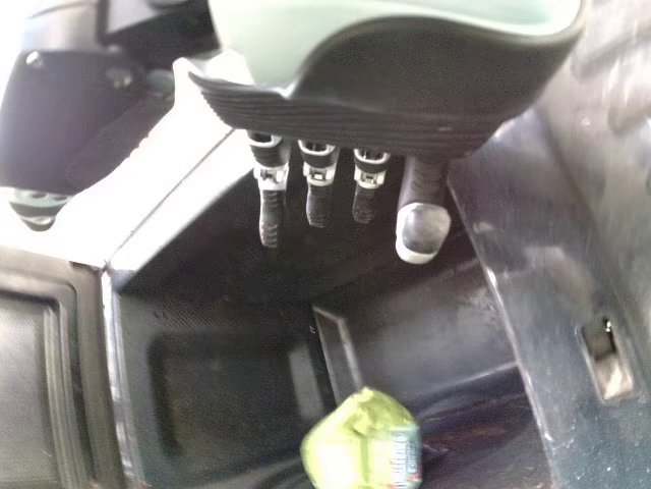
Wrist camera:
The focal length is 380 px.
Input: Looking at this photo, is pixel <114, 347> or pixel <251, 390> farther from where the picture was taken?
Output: Pixel <251, 390>
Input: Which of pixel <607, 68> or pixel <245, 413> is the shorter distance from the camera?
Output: Pixel <607, 68>
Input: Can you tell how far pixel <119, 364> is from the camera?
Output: 0.26 m
